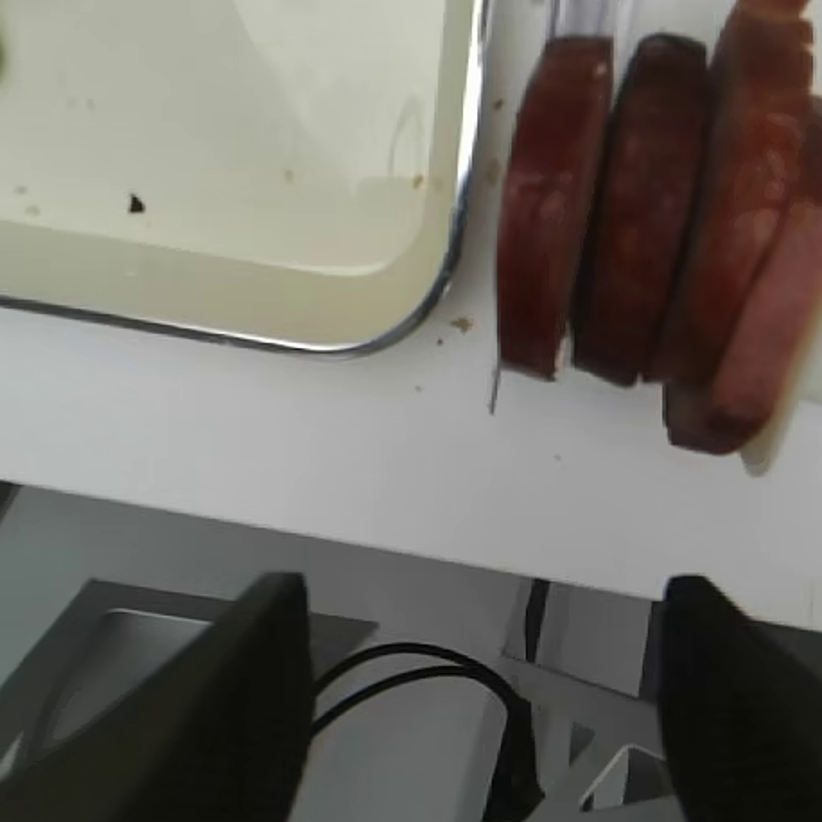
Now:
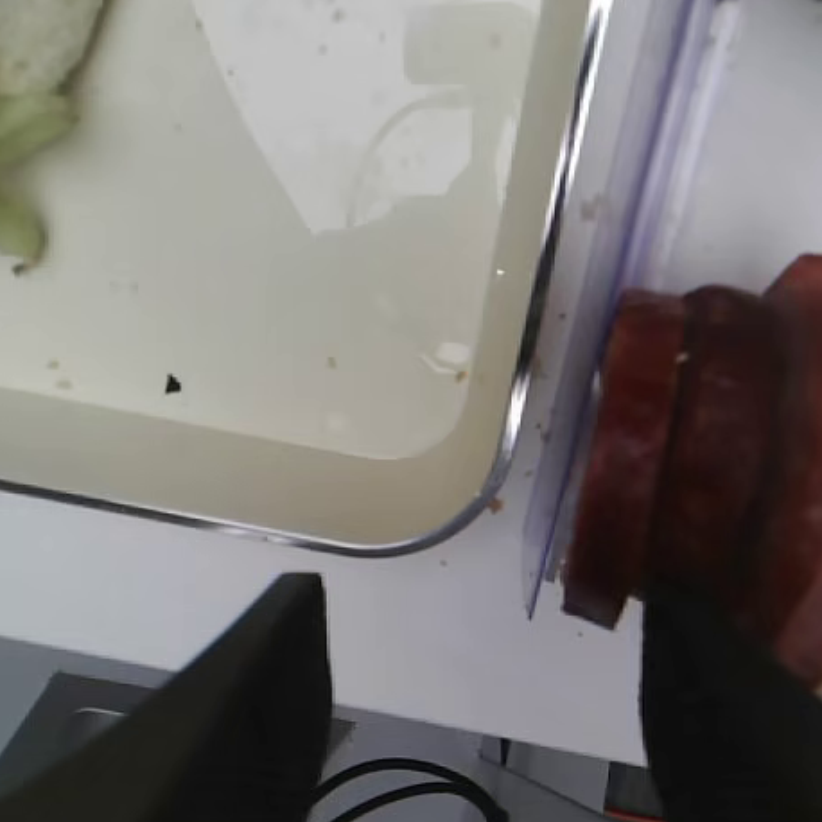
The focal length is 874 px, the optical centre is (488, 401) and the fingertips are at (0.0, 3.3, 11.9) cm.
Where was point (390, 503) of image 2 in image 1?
[354, 311]
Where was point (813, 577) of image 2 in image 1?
[744, 299]
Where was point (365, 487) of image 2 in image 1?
[329, 299]
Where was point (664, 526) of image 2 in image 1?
[600, 271]
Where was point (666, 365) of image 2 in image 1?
[585, 81]
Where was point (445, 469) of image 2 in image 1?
[406, 274]
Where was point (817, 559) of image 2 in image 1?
[744, 272]
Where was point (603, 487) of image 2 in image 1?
[519, 218]
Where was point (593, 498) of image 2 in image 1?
[510, 233]
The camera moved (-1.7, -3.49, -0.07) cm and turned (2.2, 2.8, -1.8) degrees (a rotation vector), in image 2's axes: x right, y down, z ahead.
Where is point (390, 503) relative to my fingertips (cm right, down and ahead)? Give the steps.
Same point in image 1: (354, 311)
Lens distortion: small
With the camera's turn undone = (354, 311) rotated by (-2.2, -2.8, 1.8) degrees = (313, 339)
Shift in y = 339 - 503 = -164 px
Pixels from centre = 339 - 401 = -62 px
Depth = (focal length * move down - pixels from centre * move ahead) / shift = (874 * (-3.49) - (-62) * (-0.07)) / (-164) = (-3050.26 - 4.34) / (-164) = -3054.6 / (-164) = 18.6 cm
Right of the camera = (x - centre x) * depth / focal length = (390 - 488) * 18.6 / 874 = -2.1 cm
Down from the camera = (y - centre y) * depth / focal length = (503 - 401) * 18.6 / 874 = 2.2 cm
Offset = (right, down, depth) - fingertips = (-2.1, 2.2, 18.6) - (0.0, 3.3, 11.9) = (-2.1, -1.1, 6.7) cm
Is that point where the fingertips would close? no
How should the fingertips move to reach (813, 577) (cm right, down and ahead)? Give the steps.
Same point in image 1: (744, 299)
Lens distortion: small
With the camera's turn undone = (744, 299) rotated by (-2.2, -2.8, 1.8) degrees = (700, 341)
Shift in y = 341 - 577 = -236 px
Pixels from centre = 341 - 401 = -60 px
Depth = (focal length * move down - pixels from centre * move ahead) / shift = (874 * (-3.49) - (-60) * (-0.07)) / (-236) = (-3050.26 - 4.2) / (-236) = -3054.46 / (-236) = 12.9 cm
Right of the camera = (x - centre x) * depth / focal length = (813 - 488) * 12.9 / 874 = 4.8 cm
Down from the camera = (y - centre y) * depth / focal length = (577 - 401) * 12.9 / 874 = 2.6 cm
Offset = (right, down, depth) - fingertips = (4.8, 2.6, 12.9) - (0.0, 3.3, 11.9) = (4.8, -0.7, 1.0) cm
Is that point where the fingertips would close? maybe
